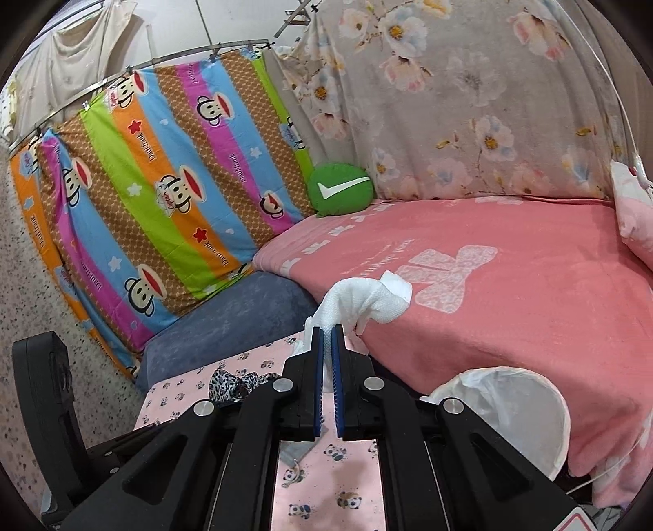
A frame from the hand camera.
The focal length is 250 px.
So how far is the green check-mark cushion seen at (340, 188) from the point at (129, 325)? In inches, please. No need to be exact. Around 48 in, point to point.
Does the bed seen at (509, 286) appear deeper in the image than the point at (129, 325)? No.
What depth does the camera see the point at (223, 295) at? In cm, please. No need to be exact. It's about 109 cm away.
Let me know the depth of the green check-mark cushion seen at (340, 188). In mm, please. I'd estimate 1253 mm.
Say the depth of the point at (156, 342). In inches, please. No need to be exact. Its depth is about 35 in.
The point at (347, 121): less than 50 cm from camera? No.
